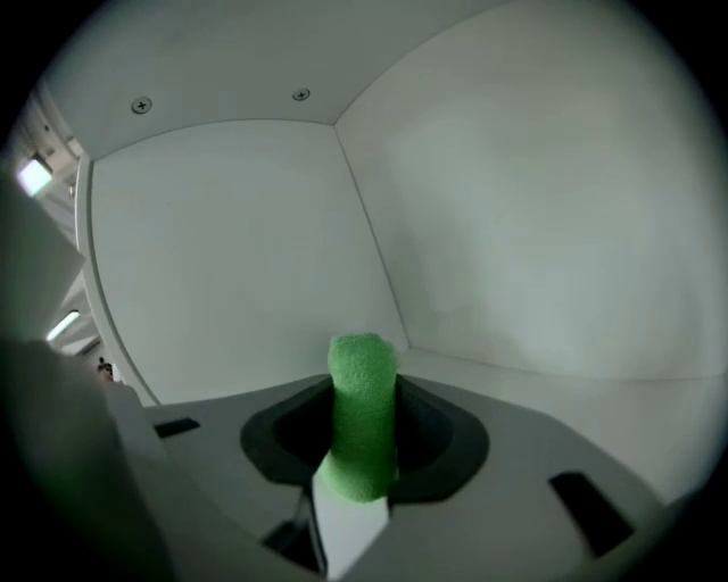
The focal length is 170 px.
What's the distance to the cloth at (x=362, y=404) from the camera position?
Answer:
around 83 mm
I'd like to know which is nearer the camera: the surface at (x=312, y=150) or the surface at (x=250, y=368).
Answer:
the surface at (x=250, y=368)
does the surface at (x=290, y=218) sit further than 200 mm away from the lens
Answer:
no
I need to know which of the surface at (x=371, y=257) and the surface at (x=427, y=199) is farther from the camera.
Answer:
the surface at (x=371, y=257)
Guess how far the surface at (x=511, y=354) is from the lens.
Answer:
around 130 mm
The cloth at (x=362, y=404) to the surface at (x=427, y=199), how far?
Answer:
around 160 mm
